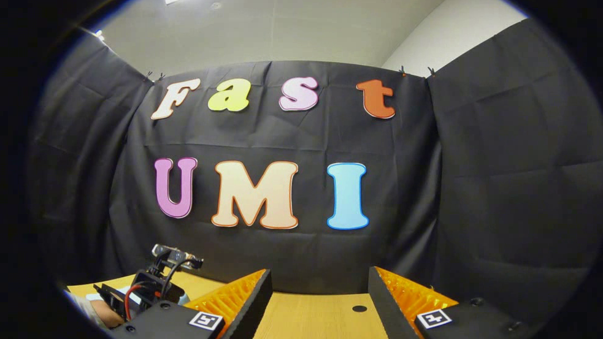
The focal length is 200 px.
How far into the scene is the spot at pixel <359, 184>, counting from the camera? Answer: about 80.1cm
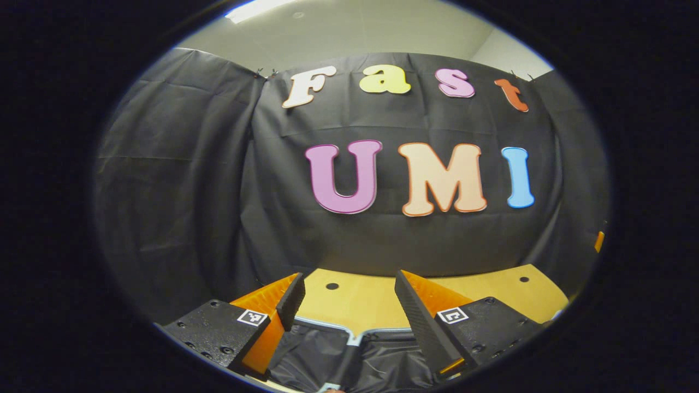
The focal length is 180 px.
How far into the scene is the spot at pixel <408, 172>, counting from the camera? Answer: about 56.8cm
